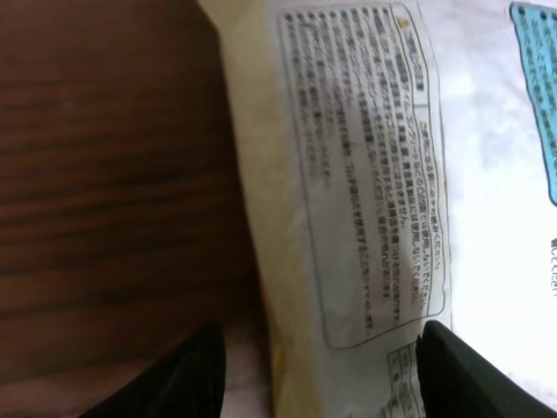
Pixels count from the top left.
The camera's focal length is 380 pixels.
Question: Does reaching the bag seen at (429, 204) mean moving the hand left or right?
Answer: right

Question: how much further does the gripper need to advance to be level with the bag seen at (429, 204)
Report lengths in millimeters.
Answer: 8 millimeters

